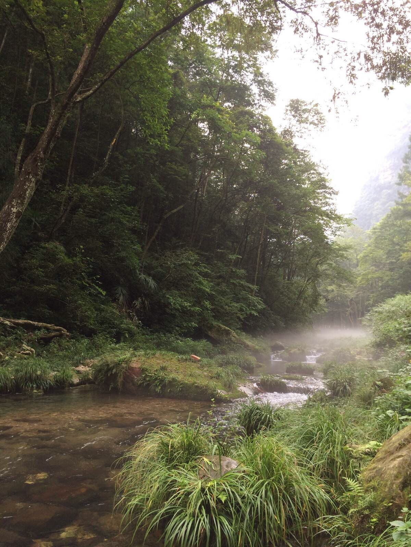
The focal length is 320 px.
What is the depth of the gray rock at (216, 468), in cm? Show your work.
Endpoints: (199, 467), (238, 466)
Physical size ≈ 37.5 cm
Size in pixels = √((238 − 199)² + (467 − 466)²) = 39 px
Depth = focal length × physical size ÷ size in pixels = 320 × 37.5 ÷ 39 = 307.7 cm
